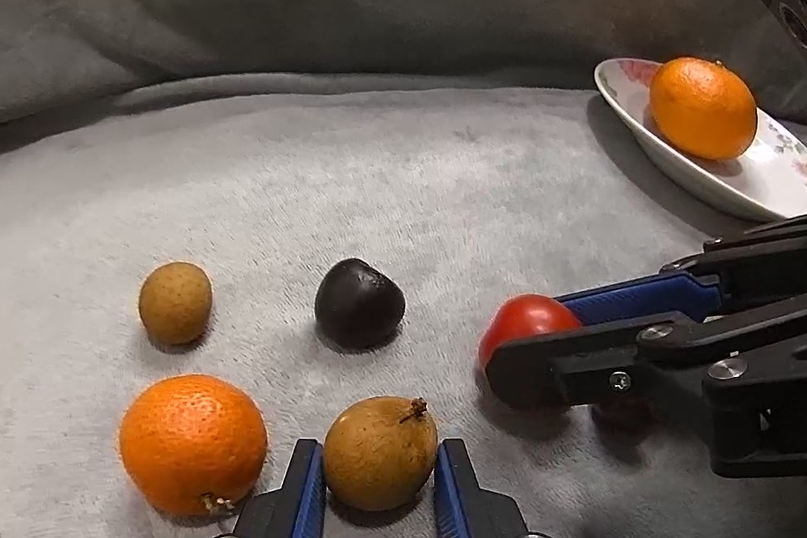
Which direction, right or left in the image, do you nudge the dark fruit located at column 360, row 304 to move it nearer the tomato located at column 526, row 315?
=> Right
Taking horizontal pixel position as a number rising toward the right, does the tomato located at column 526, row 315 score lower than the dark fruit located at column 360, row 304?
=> No
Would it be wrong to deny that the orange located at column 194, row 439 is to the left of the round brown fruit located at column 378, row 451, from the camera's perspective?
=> Yes
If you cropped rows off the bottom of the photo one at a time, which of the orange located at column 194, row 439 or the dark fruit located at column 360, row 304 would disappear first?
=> The orange
